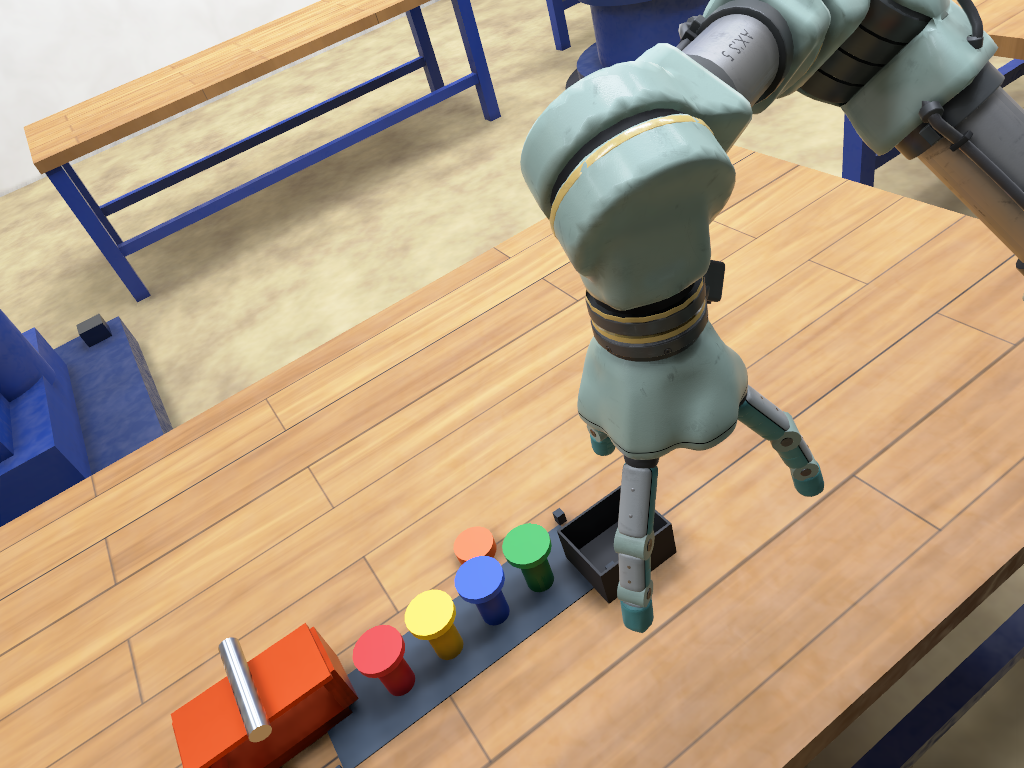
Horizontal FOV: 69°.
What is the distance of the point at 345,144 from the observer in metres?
3.839

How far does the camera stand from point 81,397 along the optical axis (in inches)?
110.90

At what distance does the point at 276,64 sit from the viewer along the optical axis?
136.47 inches

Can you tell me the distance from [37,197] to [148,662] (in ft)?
17.697

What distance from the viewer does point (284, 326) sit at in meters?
3.122

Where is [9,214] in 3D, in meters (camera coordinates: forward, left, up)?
(5.148, 3.467, 1.169)

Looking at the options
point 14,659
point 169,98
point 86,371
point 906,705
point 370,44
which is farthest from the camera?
point 370,44

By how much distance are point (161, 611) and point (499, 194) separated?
2.762m

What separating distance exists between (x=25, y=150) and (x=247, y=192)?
116.41 inches

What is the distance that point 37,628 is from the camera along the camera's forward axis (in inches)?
44.16

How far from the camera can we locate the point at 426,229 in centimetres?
344.4

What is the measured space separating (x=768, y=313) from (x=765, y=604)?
54.1cm

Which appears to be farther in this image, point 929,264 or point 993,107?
point 929,264

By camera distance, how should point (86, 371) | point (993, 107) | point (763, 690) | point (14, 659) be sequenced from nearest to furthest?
1. point (993, 107)
2. point (763, 690)
3. point (14, 659)
4. point (86, 371)

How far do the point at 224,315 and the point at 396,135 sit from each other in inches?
67.15

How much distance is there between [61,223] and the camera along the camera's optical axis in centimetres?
474.8

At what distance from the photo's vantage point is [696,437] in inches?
15.15

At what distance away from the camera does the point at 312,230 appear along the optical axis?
3.742 m

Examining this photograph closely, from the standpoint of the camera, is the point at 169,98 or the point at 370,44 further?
the point at 370,44

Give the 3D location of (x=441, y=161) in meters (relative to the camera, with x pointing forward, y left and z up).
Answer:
(3.971, 0.375, 1.184)

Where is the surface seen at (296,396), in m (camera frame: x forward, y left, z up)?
(1.393, 0.402, -0.023)

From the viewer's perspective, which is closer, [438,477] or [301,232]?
[438,477]

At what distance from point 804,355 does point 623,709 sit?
610 millimetres
